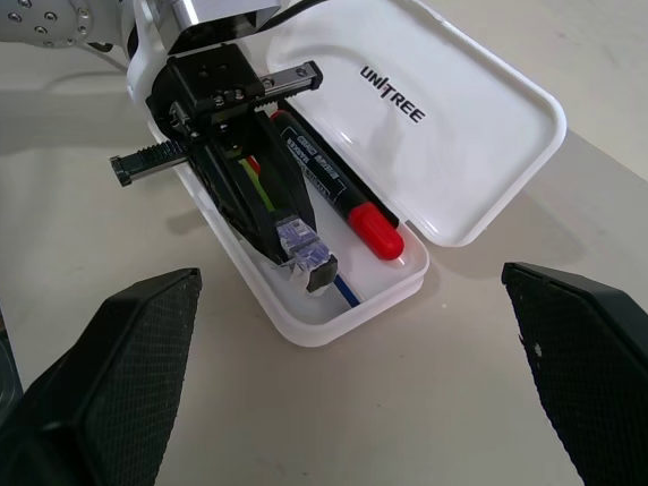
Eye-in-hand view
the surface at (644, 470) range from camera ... 6 cm
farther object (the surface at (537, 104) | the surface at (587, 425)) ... The surface at (537, 104)
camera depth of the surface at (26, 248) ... 23 cm
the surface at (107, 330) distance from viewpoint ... 7 cm
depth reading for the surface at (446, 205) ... 23 cm
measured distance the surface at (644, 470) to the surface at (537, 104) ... 18 cm
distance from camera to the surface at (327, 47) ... 28 cm
